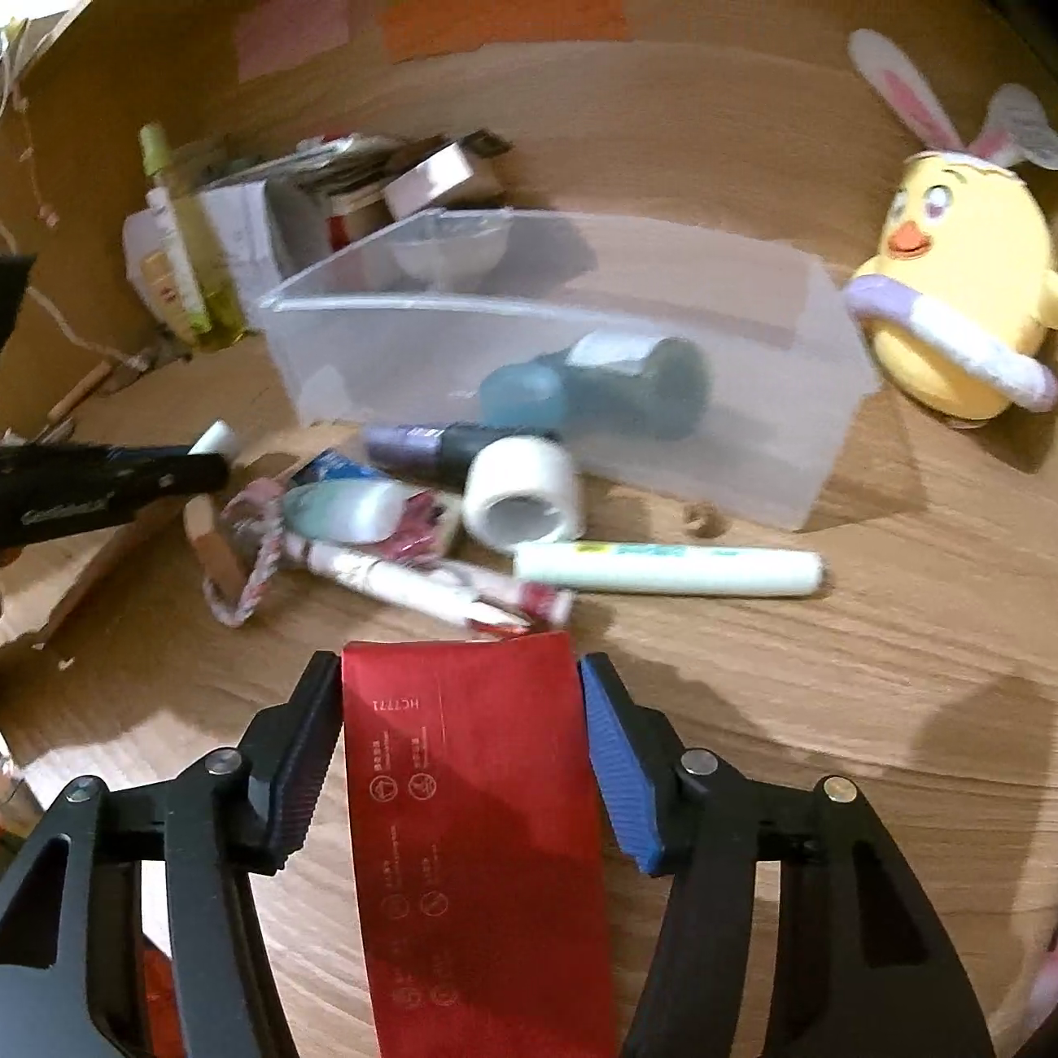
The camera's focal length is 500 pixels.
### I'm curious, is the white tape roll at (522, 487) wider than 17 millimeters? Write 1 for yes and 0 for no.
1

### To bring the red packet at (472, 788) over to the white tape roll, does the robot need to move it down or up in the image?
up

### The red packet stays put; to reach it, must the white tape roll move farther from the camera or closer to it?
closer

